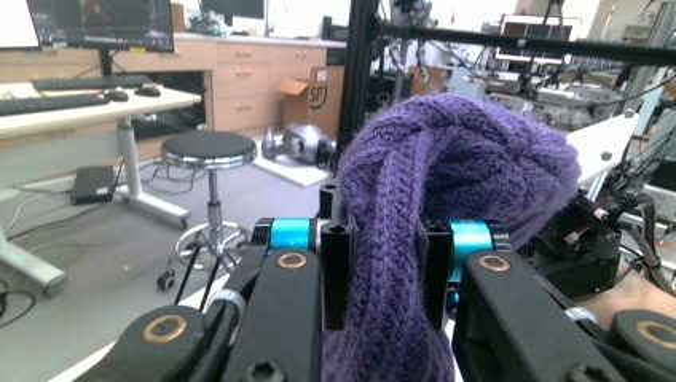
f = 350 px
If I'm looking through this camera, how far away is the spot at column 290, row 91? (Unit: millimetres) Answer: around 3030 millimetres
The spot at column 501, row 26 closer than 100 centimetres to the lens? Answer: no
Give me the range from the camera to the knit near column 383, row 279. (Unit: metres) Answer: around 0.078 metres
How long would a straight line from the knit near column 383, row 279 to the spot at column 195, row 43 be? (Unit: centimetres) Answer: around 279.9 centimetres
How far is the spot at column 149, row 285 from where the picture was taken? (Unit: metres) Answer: around 1.364 metres
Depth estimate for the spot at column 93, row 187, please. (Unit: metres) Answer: around 1.957 metres
